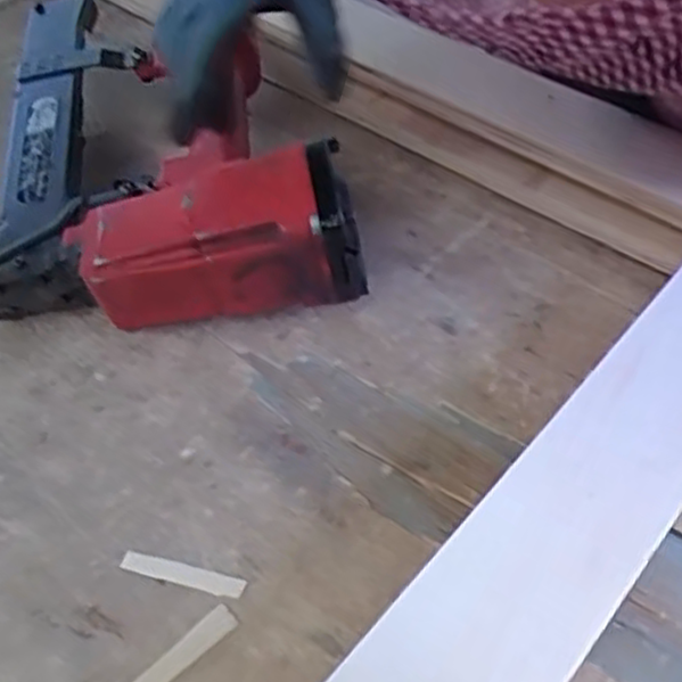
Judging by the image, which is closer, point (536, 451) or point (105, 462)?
point (536, 451)

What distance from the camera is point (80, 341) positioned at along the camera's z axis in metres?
0.477

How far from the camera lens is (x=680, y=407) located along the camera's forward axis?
0.406 metres

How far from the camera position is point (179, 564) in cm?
38.7

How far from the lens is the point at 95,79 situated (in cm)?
63.9

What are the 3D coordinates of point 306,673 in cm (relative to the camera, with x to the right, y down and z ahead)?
(-1.5, 14.7, 35.6)

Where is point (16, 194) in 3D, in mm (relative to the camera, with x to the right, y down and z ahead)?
(-204, -92, 511)

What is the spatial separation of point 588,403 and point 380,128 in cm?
30.3

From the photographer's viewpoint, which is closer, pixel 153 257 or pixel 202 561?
pixel 202 561

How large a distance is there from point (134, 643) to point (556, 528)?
19.5 centimetres

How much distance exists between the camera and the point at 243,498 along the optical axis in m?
0.416

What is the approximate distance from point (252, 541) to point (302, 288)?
0.142 m

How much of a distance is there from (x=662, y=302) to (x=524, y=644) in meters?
0.222

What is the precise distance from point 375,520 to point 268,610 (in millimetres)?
72

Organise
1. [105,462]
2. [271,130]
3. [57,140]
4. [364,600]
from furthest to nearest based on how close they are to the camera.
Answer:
[271,130], [57,140], [105,462], [364,600]

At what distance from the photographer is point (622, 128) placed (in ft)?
1.783

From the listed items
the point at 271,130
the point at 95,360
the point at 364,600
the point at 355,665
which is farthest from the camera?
the point at 271,130

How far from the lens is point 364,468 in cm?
42.9

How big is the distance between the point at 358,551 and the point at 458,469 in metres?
0.074

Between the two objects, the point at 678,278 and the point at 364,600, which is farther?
the point at 678,278

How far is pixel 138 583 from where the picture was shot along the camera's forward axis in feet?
1.244

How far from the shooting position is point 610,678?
36.0 cm

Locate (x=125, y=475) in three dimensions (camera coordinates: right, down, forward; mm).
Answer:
(-112, 70, 419)
